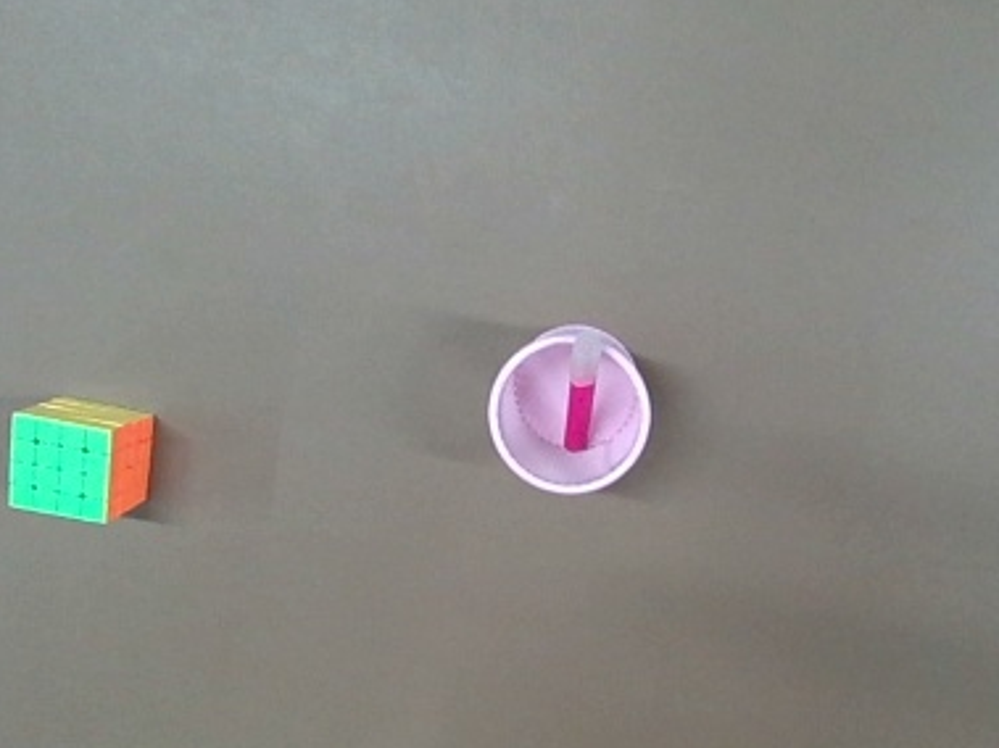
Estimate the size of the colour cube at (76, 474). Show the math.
Physical size: about 7.6 cm
Opposite edges: (70, 518), (87, 401)
Size in the image = sqrt((87 - 70)^2 + (518 - 401)^2) = 118 px
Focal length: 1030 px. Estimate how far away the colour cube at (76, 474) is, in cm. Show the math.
Depth = focal length * physical size / size in the image = 1030 * 7.6 / 118 = 66.3 cm
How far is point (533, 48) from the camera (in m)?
0.61
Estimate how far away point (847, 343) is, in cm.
66.4
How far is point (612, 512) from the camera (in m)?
0.69
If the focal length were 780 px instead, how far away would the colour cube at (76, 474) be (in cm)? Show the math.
Depth = focal length * physical size / size in the image = 780 * 7.6 / 118 = 50.2 cm
